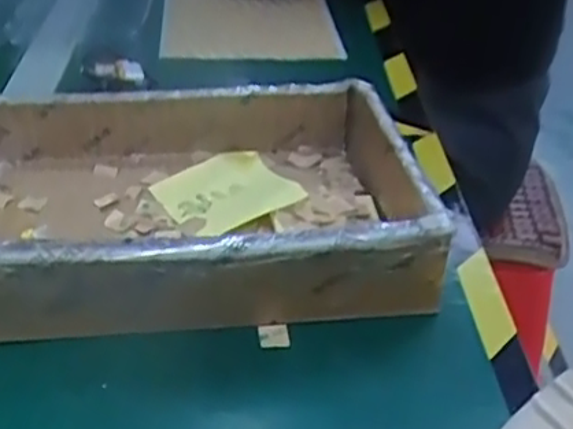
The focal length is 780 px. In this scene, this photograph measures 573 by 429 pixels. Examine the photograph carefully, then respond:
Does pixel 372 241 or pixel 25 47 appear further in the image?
pixel 25 47

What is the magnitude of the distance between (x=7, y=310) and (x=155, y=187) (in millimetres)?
139

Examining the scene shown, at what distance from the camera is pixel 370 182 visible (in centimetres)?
50.7

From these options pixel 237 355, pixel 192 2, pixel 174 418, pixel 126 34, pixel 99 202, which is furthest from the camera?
pixel 192 2

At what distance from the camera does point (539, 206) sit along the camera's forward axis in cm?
113.6

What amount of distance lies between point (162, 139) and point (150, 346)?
0.612 ft

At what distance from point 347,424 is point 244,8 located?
550mm

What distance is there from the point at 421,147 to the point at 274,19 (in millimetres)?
251

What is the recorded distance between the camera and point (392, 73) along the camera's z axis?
707mm

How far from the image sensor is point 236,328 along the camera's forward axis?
0.41 meters

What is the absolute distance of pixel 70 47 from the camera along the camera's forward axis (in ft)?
2.27

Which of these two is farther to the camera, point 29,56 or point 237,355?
point 29,56

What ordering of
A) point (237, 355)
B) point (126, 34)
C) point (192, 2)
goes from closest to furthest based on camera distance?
point (237, 355), point (126, 34), point (192, 2)

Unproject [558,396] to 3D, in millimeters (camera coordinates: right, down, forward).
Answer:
(109, 73, 316)

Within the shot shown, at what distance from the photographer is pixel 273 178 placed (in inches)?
19.33

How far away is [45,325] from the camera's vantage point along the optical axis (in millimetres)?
386

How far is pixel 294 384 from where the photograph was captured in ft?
1.27

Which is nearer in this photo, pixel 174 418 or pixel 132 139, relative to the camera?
pixel 174 418

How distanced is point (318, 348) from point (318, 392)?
0.03m

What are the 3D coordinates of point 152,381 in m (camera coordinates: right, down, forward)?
(-0.064, 0.080, 0.369)

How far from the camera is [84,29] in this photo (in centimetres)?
72.8

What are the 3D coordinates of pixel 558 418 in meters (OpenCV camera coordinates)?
(0.106, 0.079, 0.305)

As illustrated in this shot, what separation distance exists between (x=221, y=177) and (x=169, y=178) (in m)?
0.03
